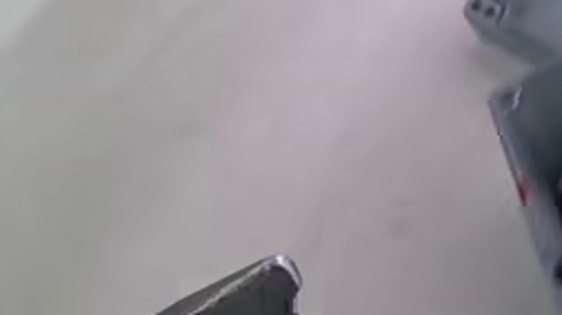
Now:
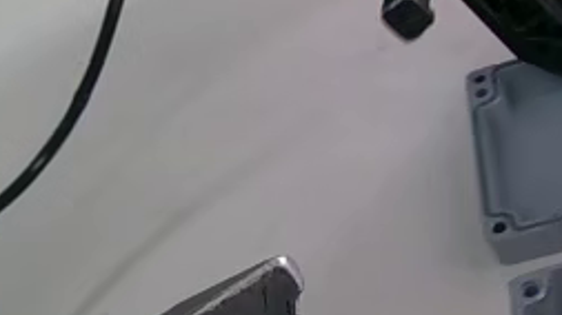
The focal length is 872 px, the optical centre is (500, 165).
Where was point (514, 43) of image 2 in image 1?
moved
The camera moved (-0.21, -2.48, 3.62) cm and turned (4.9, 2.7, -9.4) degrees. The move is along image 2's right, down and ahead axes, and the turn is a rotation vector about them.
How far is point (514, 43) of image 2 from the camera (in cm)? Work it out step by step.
In image 1: it moved, so can't triangulate
Depth ≈ 29.4 cm
